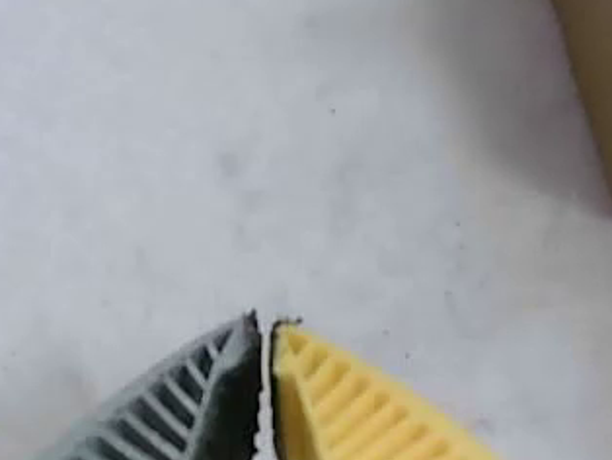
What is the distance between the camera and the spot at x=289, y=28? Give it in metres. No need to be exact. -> approx. 0.33 metres
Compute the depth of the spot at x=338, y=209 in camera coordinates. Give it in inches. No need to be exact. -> approx. 11 inches
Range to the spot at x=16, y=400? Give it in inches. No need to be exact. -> approx. 10 inches
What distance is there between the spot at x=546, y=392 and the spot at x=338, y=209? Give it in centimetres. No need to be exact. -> approx. 8 centimetres
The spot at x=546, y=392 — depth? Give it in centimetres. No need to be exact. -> approx. 24 centimetres
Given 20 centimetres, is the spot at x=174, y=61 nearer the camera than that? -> no
